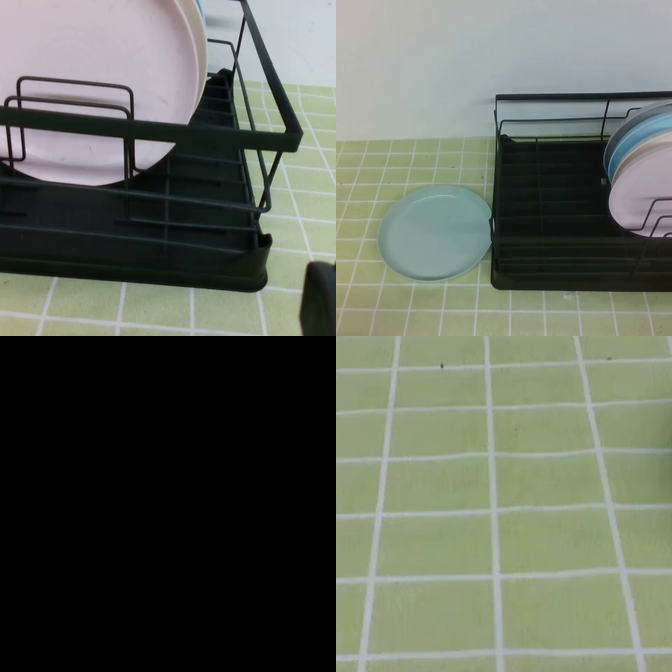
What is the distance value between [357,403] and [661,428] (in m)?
0.149

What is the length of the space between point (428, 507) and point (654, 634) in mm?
113

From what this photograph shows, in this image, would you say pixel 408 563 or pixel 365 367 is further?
pixel 365 367

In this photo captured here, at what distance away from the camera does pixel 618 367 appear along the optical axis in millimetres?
493

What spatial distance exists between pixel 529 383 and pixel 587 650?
18.4 cm

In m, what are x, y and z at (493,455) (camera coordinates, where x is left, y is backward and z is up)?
(0.005, -0.427, 0.023)

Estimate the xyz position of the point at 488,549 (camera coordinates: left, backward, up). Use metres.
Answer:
(0.006, -0.375, -0.019)

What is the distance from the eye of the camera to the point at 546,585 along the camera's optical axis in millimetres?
359

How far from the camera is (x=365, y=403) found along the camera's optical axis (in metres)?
0.458

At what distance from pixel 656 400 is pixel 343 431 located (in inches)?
6.16

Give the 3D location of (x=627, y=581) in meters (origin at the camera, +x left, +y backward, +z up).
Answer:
(-0.048, -0.362, -0.030)

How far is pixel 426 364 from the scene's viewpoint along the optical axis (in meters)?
0.490

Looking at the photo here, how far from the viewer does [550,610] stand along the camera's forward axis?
349 millimetres

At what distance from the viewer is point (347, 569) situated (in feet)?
1.188

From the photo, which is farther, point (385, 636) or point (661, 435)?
point (661, 435)

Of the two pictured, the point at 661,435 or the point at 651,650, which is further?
the point at 661,435

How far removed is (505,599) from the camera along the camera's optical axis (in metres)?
0.352

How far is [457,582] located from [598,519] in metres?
0.072

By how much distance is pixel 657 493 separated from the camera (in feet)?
1.339

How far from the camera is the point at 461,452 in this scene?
0.428m

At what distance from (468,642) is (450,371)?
193 millimetres
